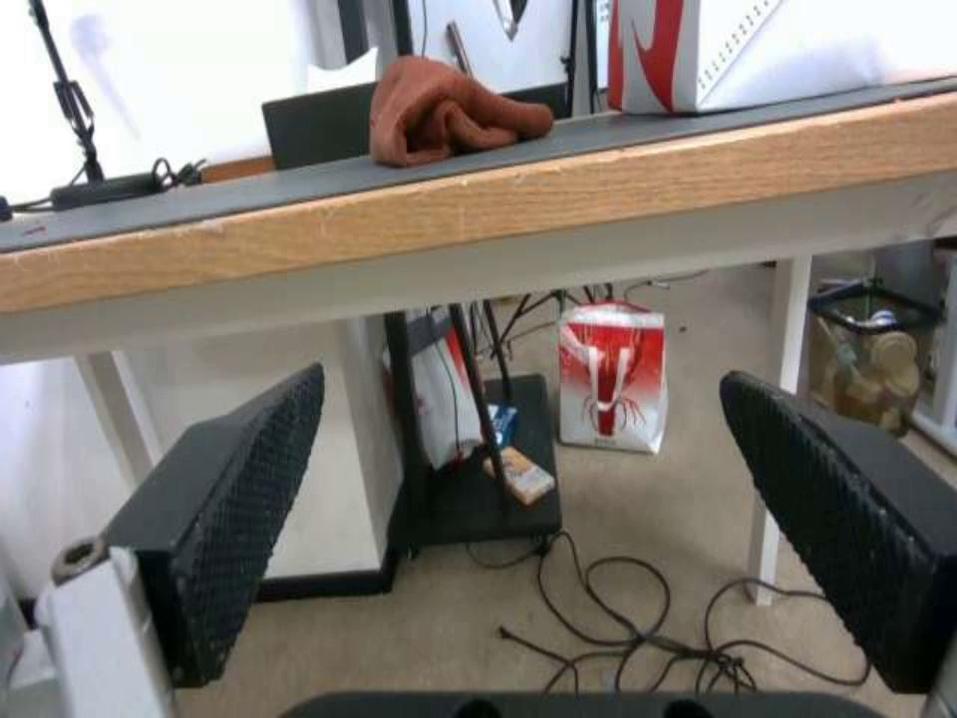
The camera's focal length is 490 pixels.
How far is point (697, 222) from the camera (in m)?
0.25
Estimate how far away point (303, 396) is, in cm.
11.4
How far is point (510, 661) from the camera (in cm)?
95.6
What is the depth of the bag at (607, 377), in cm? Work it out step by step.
True size ≈ 28.9 cm
Opposite edges: (560, 377), (665, 377)
Apparent size = 665 - 560 = 105 px
Distance = focal length × true size / apparent size = 490 × 28.9 / 105 = 134.9 cm
